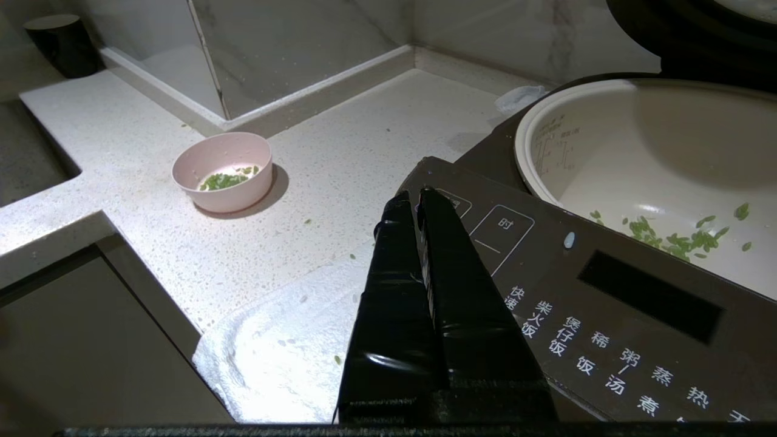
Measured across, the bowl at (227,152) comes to 0.120 metres.
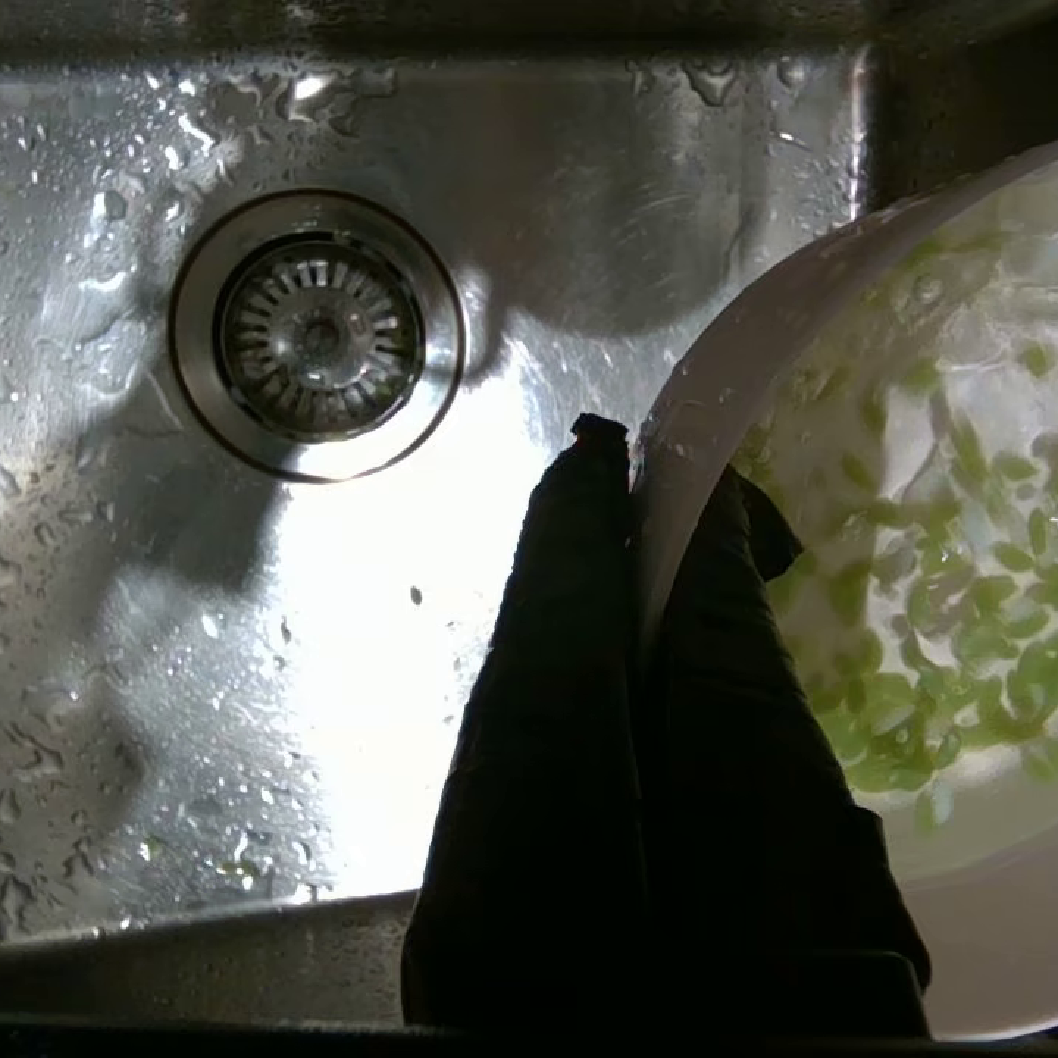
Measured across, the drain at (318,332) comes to 0.115 metres.
